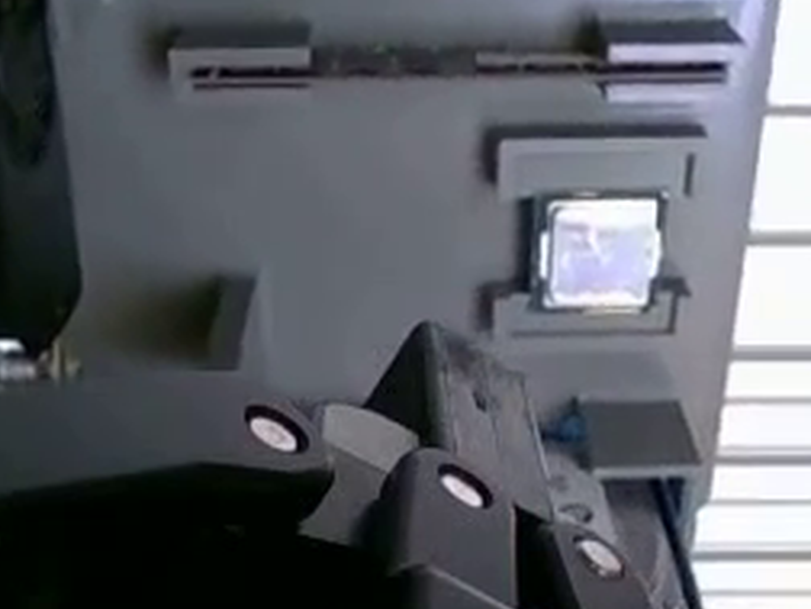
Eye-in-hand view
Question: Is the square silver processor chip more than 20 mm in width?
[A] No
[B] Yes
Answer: [B] Yes

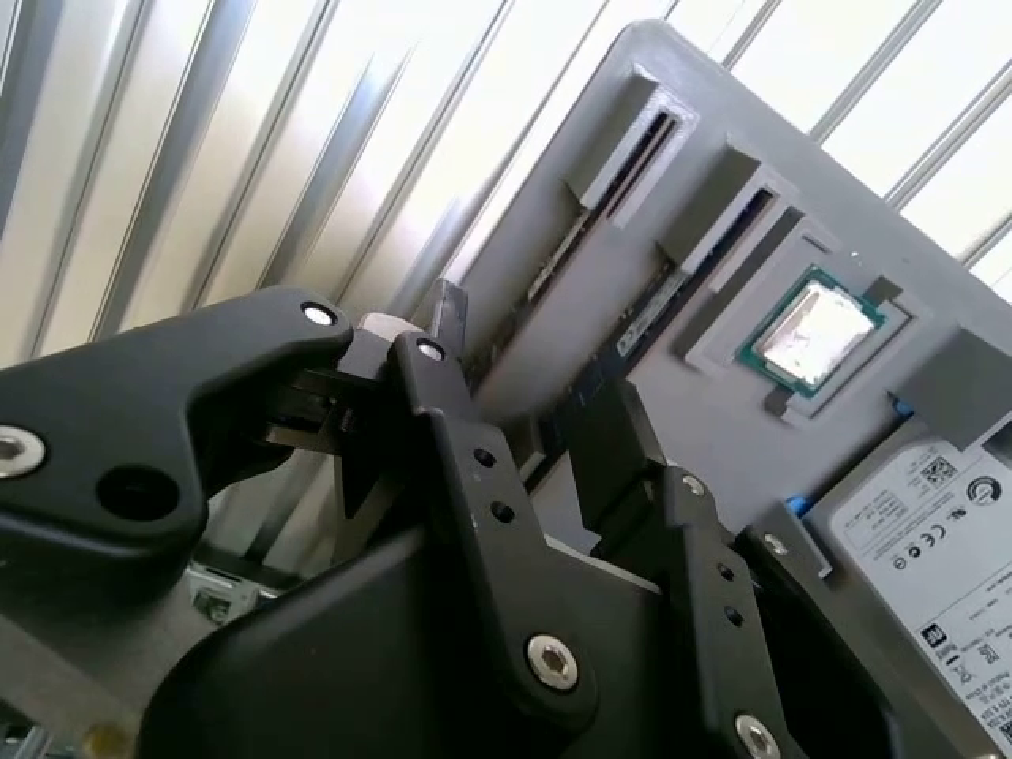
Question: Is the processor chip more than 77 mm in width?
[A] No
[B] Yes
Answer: [A] No

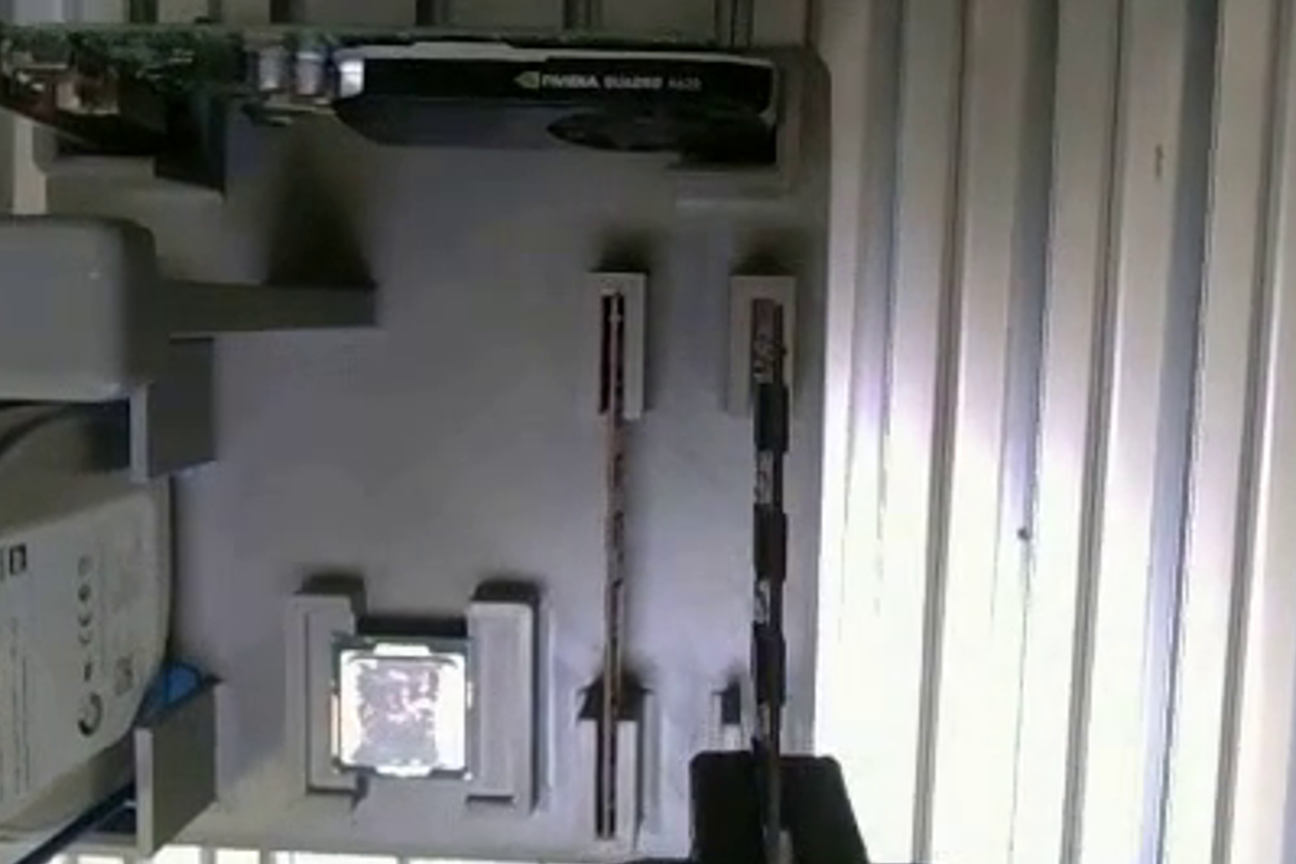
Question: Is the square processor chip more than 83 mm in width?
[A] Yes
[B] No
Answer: [B] No

